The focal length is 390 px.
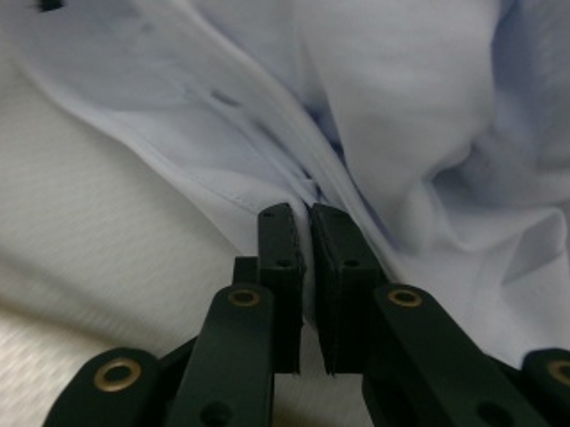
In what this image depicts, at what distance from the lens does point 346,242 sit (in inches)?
3.36

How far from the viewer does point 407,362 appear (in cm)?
5.7

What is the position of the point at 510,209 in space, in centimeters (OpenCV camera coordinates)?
(6.9, -0.1, 12.2)

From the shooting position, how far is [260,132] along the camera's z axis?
0.403 feet

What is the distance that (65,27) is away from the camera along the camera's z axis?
14.0 cm

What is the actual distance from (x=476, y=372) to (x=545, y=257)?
0.278 ft

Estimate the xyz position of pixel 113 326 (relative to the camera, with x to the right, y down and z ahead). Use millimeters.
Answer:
(-59, 39, 129)

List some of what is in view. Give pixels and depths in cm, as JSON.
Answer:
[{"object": "shirt", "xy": [424, 134], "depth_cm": 9.7}]

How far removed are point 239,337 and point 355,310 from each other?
2.7 cm

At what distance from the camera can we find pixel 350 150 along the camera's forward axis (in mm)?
103

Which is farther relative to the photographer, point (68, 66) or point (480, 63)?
point (68, 66)

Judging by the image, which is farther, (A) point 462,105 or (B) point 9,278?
(B) point 9,278

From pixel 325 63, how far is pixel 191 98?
5.6 centimetres

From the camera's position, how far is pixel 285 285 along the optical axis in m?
0.077

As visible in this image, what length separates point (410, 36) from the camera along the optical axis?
0.298 feet

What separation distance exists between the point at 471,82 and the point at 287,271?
0.063m

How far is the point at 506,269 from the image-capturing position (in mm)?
117
